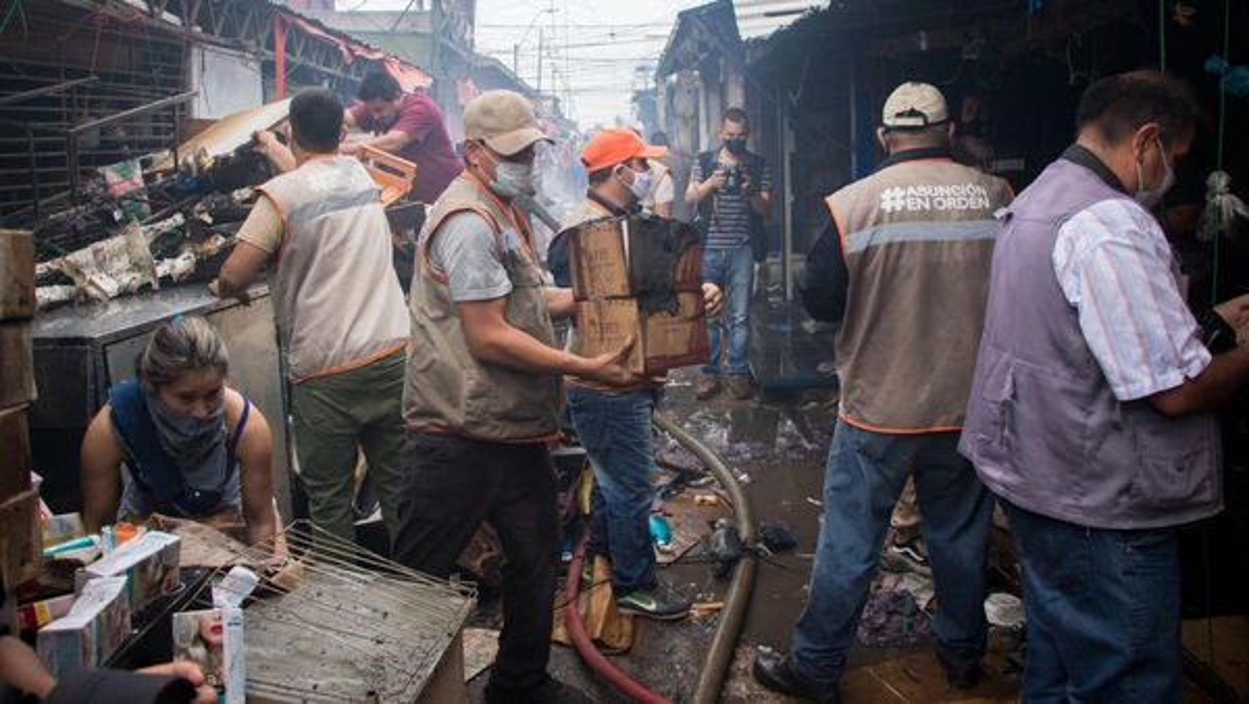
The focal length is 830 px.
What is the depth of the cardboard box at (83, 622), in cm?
179.6
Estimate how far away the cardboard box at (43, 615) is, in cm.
183.6
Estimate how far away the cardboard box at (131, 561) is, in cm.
207.2
